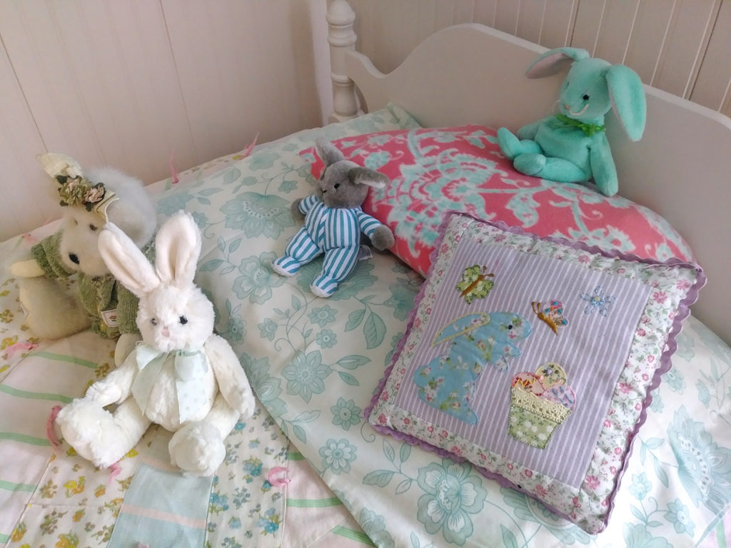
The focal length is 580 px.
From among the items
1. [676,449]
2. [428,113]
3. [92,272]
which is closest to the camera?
[676,449]

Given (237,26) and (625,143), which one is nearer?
(625,143)

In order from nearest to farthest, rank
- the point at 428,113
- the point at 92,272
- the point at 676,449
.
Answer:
the point at 676,449 → the point at 92,272 → the point at 428,113

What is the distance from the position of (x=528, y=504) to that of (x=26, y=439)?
0.79 meters

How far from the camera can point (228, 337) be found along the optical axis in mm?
1067

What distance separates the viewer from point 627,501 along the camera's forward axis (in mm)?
775

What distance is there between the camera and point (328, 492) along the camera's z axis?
2.81 ft

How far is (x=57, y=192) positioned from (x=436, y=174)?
0.69 metres

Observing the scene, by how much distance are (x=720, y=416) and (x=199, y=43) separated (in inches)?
60.9

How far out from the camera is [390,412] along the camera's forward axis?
86cm

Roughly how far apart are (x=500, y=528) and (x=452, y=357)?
0.23m

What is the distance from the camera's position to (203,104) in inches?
68.5

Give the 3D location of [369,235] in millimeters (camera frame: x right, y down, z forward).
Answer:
(8, -73, 1110)

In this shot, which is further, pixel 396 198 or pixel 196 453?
pixel 396 198

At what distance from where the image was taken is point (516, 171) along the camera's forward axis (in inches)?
44.1

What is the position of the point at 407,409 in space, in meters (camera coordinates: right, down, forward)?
(0.06, 0.20, 0.85)

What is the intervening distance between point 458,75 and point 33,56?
3.40ft

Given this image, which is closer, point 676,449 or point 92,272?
point 676,449

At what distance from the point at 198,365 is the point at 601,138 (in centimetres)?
81

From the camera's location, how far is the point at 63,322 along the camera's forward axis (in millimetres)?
1131

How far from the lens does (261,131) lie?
1.91 metres

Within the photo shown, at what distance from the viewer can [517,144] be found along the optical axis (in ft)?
3.73

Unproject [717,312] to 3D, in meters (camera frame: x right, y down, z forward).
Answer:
(0.63, 0.07, 1.04)
